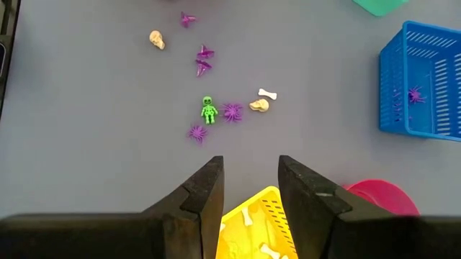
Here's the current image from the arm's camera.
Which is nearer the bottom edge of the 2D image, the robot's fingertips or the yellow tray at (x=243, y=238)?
the yellow tray at (x=243, y=238)

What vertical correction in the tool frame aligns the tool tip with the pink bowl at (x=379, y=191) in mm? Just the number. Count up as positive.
-124

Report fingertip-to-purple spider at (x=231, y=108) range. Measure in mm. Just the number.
202

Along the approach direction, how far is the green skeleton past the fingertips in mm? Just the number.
188

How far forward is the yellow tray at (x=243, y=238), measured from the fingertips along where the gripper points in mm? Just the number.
124

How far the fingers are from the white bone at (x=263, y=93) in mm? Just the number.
221

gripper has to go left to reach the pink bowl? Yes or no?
no

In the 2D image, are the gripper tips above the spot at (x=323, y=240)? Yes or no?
yes

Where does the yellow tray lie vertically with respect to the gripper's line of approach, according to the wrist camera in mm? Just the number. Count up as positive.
-169

